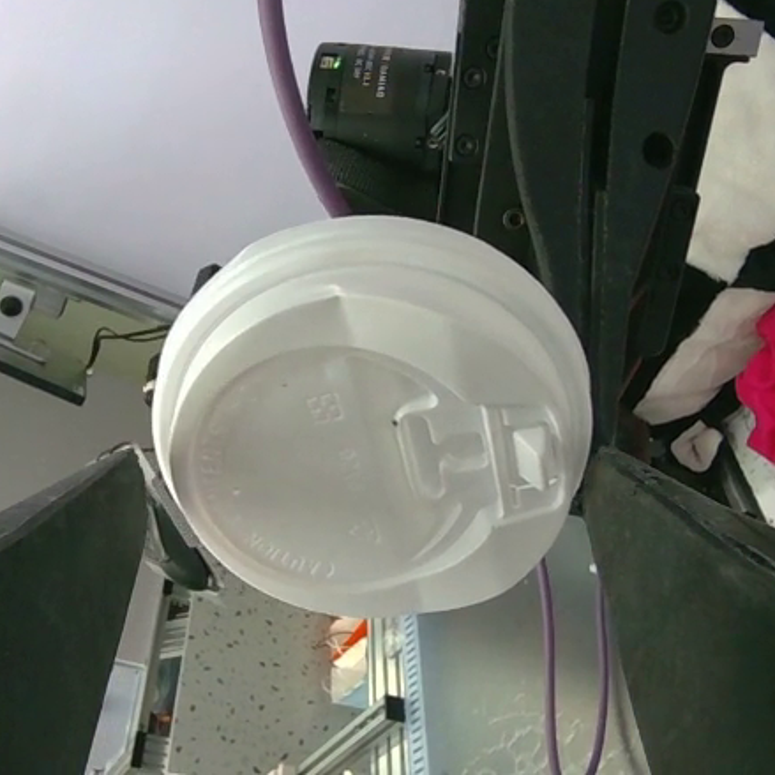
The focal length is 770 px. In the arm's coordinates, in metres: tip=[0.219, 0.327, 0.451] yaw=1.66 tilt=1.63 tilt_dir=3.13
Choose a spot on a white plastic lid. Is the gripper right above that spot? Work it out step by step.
White plastic lid: at (375, 382)
Going straight down, the gripper lands at: (365, 453)
Offset right in the picture ≈ 0.020 m
Offset up in the picture ≈ -0.002 m
Picture right, in the arm's axes = (cos(yaw), sin(yaw)) = (cos(1.66), sin(1.66)) = (-0.089, 0.996)
Picture up, in the arm's axes = (-sin(yaw), cos(yaw)) = (-0.996, -0.089)
Move = offset right × picture right + offset up × picture up = 0.020 × (-0.089, 0.996) + (-0.002) × (-0.996, -0.089) = (0.000, 0.020) m
New position = tip + move = (0.219, 0.327) + (0.000, 0.020) = (0.219, 0.347) m
Distance to move = √(0.000² + 0.020²) = 0.02000 m
Lined up (within 0.02 m)? 0.02000 ≥ 0.02, so no
